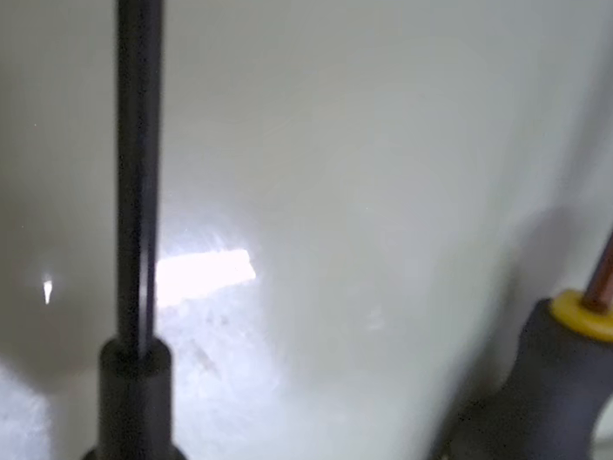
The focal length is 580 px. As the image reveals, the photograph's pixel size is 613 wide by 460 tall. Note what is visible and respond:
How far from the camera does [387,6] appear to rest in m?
0.105

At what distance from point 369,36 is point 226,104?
0.027m

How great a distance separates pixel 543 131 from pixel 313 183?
0.161 ft

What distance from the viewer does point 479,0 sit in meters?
0.113

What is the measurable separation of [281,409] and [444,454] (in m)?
0.045

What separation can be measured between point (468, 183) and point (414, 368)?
0.043 m

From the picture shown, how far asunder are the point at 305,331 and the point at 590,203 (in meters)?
0.068

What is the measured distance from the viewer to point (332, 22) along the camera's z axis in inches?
4.01

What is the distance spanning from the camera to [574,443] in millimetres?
144

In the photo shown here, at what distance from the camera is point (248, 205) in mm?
109

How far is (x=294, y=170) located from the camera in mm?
110

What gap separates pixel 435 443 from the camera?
0.533ft

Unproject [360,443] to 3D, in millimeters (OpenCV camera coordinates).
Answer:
(10, 47, 150)

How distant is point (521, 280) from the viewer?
0.150 m

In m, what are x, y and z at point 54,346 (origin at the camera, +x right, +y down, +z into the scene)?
(-0.046, 0.020, 0.101)

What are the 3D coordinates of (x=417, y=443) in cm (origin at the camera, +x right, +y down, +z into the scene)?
(2.4, 4.9, 15.9)

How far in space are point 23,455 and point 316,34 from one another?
0.092 meters

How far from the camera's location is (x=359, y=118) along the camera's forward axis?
11.2cm
